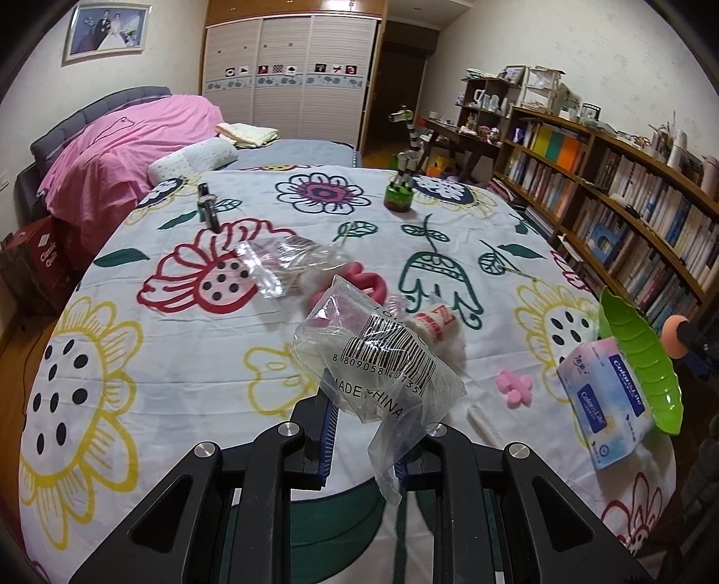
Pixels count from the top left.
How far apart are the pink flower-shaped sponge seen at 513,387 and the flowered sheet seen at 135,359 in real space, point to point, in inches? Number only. 13.0
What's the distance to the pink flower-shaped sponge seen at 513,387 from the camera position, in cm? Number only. 21.1
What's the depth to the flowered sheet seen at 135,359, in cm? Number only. 17.3
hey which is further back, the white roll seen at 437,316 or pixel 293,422 white roll seen at 437,316
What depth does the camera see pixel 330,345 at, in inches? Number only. 3.4
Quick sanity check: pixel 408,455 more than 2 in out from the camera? Yes
